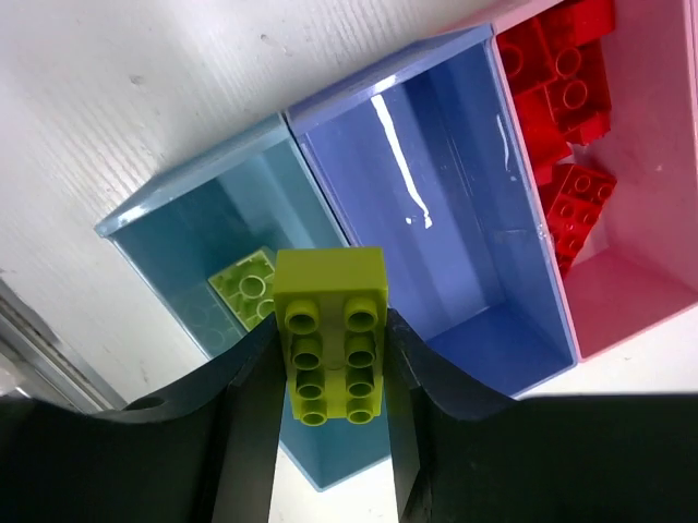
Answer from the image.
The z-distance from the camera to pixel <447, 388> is 8.0 cm.
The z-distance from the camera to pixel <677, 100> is 17.4 cm.
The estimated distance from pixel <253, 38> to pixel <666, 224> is 22.0 cm.
